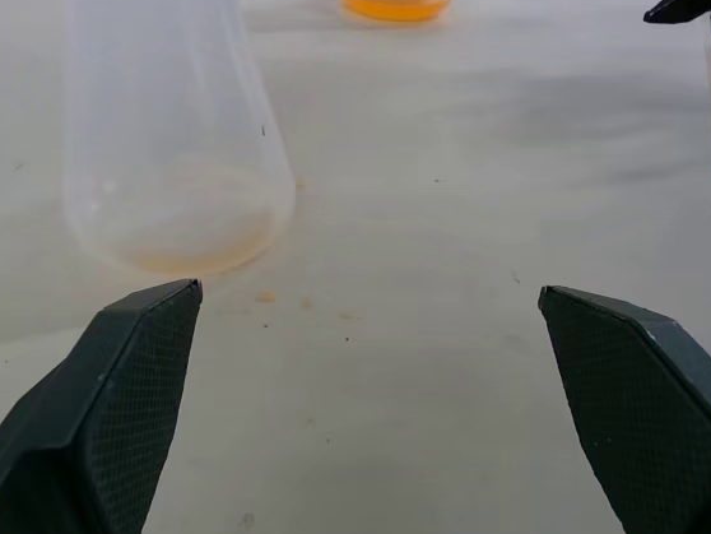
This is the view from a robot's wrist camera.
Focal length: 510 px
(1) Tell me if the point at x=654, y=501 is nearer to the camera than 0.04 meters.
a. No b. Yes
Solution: a
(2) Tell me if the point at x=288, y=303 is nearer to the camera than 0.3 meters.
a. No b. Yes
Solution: b
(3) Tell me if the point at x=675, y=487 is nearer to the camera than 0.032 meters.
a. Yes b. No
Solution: b
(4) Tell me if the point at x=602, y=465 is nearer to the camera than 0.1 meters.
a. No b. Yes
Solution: b
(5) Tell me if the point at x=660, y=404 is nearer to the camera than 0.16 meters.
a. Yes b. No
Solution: a
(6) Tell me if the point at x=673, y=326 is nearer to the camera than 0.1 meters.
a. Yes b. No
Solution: a
